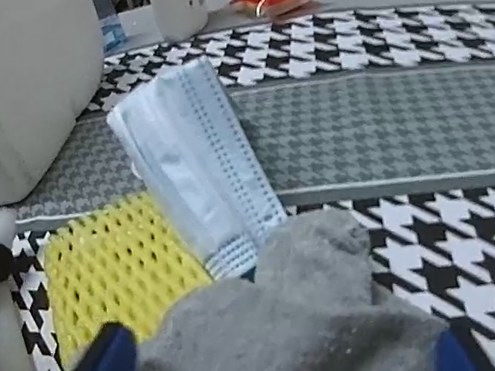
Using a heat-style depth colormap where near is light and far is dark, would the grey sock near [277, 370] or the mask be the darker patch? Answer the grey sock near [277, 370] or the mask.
The mask
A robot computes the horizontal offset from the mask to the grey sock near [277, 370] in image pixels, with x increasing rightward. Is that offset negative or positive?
Positive
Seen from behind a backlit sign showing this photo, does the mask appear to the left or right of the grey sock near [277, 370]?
Right
